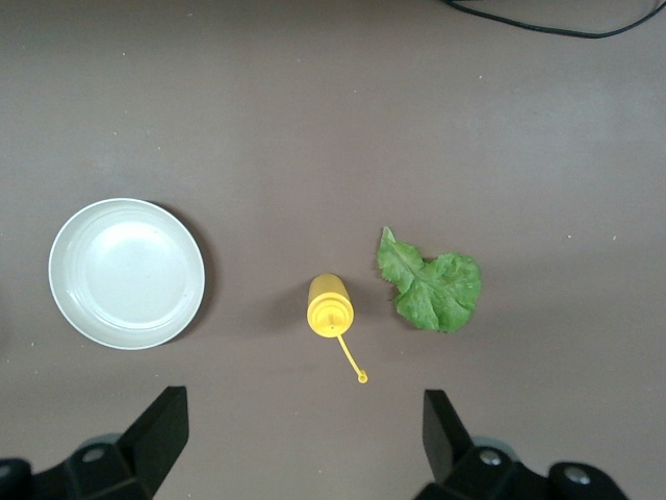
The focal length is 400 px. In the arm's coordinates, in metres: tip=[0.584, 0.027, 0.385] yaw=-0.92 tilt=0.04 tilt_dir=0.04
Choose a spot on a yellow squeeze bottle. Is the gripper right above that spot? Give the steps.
Yellow squeeze bottle: pixel (329, 306)
Where the gripper would land: (318, 272)
Offset right in the image ≈ 0.013 m
Offset up in the image ≈ -0.015 m
Image right, in the arm's axes = (cos(yaw), sin(yaw)) = (cos(-0.92), sin(-0.92)) = (0.606, -0.796)
Image up, in the arm's axes = (-sin(yaw), cos(yaw)) = (0.796, 0.606)
Move = offset right × image right + offset up × image up = 0.013 × (0.606, -0.796) + (-0.015) × (0.796, 0.606) = (-0.004, -0.019) m
New position = tip + move = (0.584, 0.027) + (-0.004, -0.019) = (0.580, 0.008) m
Distance to move = √((-0.004)² + (-0.019)²) = 0.019 m
Lined up (within 0.02 m)? 0.019 < 0.02, so yes
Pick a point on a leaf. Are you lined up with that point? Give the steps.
Leaf: pixel (440, 291)
Where the gripper would land: (318, 272)
Offset right in the image ≈ 0.166 m
Offset up in the image ≈ -0.027 m
Image right, in the arm's axes = (cos(yaw), sin(yaw)) = (cos(-0.92), sin(-0.92)) = (0.606, -0.796)
Image up, in the arm's axes = (-sin(yaw), cos(yaw)) = (0.796, 0.606)
Move = offset right × image right + offset up × image up = 0.166 × (0.606, -0.796) + (-0.027) × (0.796, 0.606) = (0.079, -0.148) m
New position = tip + move = (0.584, 0.027) + (0.079, -0.148) = (0.663, -0.121) m
Distance to move = √(0.079² + (-0.148)²) = 0.168 m
Lined up (within 0.02 m)? 0.168 ≥ 0.02, so no
